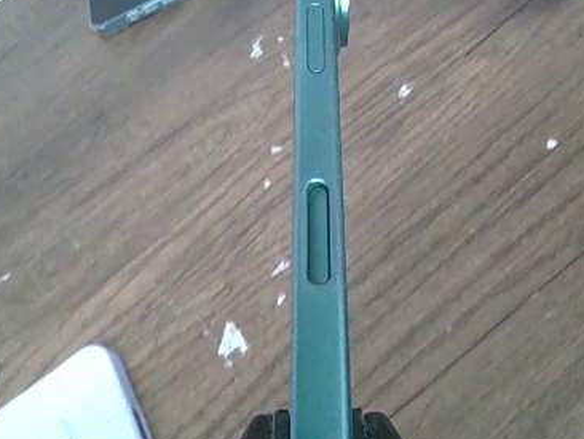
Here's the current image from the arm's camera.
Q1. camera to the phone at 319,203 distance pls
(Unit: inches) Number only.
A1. 3.6

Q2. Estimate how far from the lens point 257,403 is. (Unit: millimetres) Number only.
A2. 277

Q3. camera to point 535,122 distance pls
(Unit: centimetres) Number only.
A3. 29.7

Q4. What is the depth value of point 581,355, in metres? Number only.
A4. 0.236

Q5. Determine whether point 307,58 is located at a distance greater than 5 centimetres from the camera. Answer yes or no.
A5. yes

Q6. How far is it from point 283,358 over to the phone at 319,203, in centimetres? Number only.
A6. 20.2

